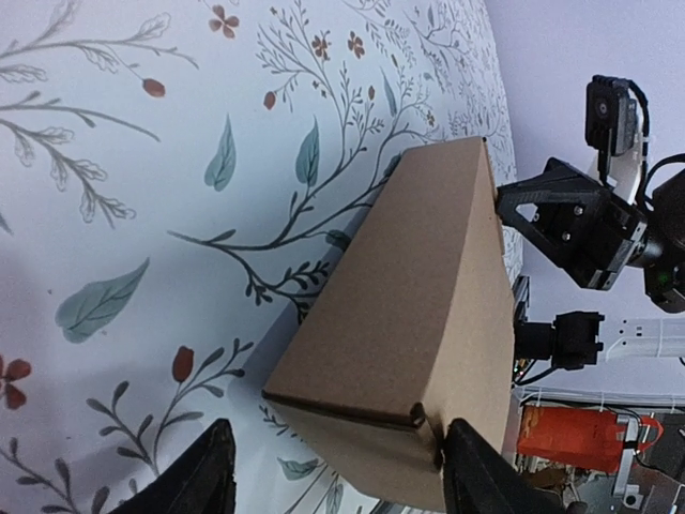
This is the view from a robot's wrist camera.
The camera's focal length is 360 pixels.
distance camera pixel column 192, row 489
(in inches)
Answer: 2.4 inches
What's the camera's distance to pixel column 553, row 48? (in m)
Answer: 0.562 meters
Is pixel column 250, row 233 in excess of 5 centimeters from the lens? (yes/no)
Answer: yes
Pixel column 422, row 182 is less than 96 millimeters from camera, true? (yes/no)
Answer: no
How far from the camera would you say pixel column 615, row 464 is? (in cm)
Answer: 59.6 centimeters
